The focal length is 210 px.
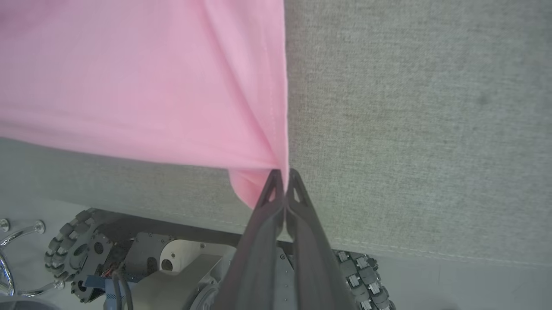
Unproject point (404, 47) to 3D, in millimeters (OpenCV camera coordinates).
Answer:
(65, -55, 108)

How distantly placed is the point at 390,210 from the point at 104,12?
0.211 m

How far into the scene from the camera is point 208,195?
145 mm

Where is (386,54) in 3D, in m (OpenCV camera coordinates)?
(0.057, -0.052, 0.110)

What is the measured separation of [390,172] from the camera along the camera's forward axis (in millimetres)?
119

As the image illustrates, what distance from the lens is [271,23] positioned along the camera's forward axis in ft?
0.369

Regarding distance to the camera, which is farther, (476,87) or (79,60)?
(79,60)

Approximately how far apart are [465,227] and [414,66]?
94 mm

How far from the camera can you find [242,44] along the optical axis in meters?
0.113

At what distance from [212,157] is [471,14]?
0.507ft

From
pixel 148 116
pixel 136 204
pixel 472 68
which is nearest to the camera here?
pixel 472 68

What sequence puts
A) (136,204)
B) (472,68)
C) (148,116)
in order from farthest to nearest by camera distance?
1. (136,204)
2. (148,116)
3. (472,68)

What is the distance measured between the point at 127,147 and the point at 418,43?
0.588 feet

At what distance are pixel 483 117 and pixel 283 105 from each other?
0.102m

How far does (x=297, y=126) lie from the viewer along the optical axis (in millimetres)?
123

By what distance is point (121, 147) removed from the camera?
0.451 feet

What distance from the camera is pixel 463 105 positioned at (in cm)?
10.6

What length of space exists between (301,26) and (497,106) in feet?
0.356

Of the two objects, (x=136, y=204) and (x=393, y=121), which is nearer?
(x=393, y=121)

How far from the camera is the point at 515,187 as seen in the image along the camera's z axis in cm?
10.9

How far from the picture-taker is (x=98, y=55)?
13.1 cm

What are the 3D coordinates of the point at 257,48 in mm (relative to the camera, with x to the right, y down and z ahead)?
(-10, -58, 114)

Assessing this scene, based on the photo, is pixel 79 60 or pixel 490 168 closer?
pixel 490 168
